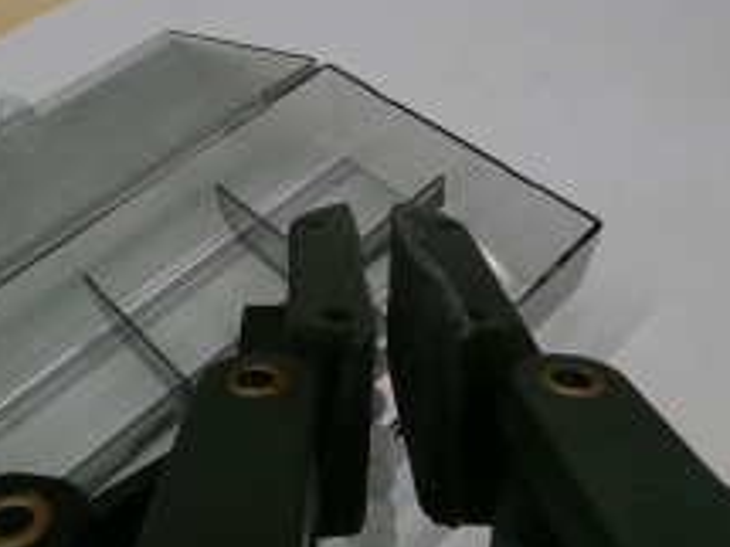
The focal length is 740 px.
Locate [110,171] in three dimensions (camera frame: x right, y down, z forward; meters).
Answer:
(-0.110, -0.044, 0.311)

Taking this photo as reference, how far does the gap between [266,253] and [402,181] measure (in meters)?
0.06

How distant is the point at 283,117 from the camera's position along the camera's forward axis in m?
0.29

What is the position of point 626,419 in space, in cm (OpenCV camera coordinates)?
(2.4, 1.3, 7.0)

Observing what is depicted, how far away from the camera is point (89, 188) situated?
0.30m

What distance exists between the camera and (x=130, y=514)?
69 millimetres

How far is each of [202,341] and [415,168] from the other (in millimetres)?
103

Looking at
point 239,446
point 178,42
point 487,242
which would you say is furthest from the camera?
point 178,42

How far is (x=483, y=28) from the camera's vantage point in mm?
363

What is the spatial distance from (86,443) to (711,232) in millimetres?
236

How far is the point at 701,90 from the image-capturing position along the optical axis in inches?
13.03

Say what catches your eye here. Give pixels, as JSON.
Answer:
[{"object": "clear box", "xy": [161, 276]}]

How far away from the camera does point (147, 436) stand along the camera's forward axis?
0.758 feet

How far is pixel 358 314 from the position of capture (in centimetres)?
8.6

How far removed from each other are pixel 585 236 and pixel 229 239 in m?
0.13

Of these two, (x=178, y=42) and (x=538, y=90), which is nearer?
(x=538, y=90)

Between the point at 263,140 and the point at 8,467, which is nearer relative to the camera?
the point at 8,467

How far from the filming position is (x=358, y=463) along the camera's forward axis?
87mm
